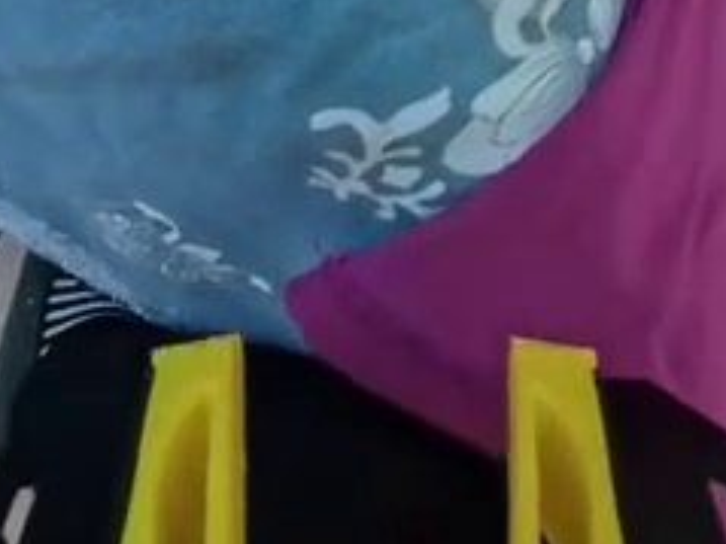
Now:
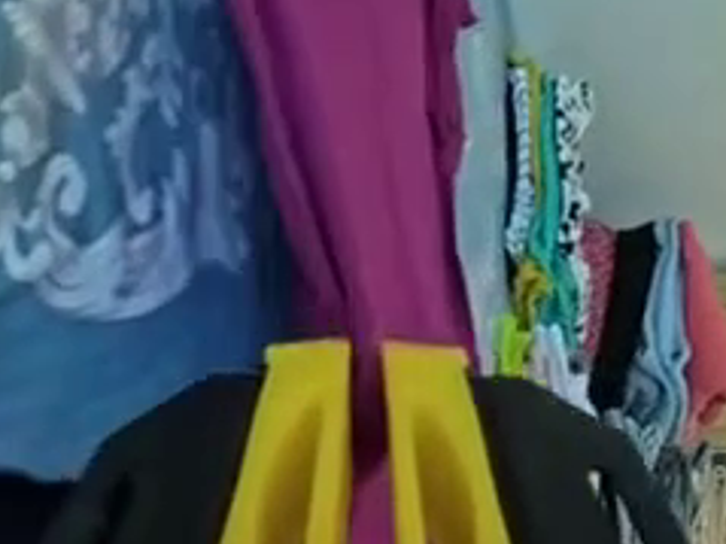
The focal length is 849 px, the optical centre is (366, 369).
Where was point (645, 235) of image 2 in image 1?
out of view
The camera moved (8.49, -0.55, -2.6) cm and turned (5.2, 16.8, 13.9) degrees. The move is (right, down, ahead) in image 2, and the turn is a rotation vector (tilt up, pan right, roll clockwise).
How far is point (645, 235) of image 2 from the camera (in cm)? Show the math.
In image 1: out of view, so can't triangulate
Depth ~ 182.1 cm
